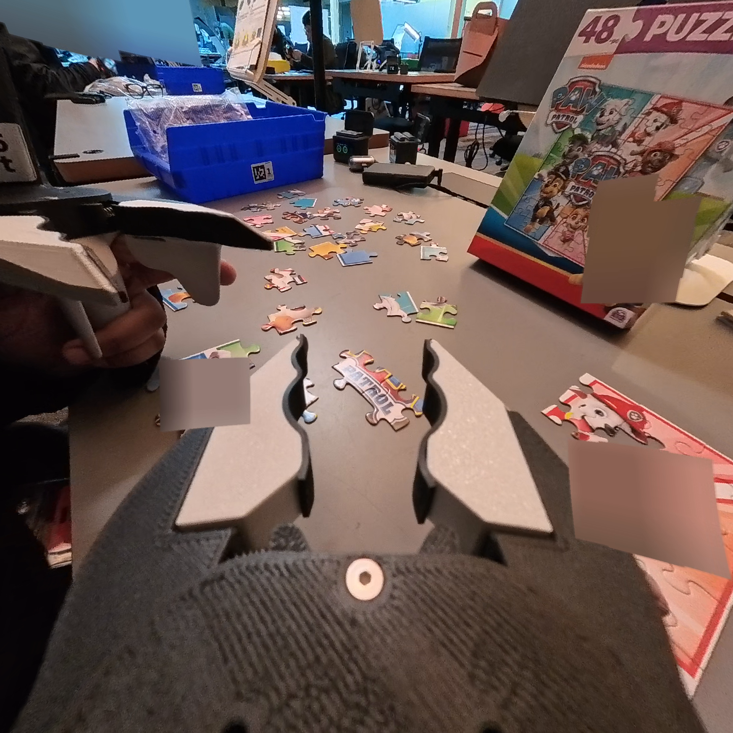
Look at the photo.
Estimate how far from the lens pixel [674, 312] is. Approximately 12.4 inches.
Estimate how far from the lens pixel [258, 60] is. Approximately 37.0 inches.
Estimate how far from the lens pixel [49, 520] is. Approximately 7.6 inches.
